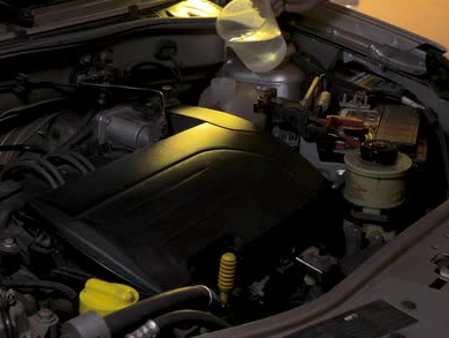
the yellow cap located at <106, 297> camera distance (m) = 1.78
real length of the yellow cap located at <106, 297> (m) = 0.09
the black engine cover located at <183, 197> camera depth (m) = 2.00
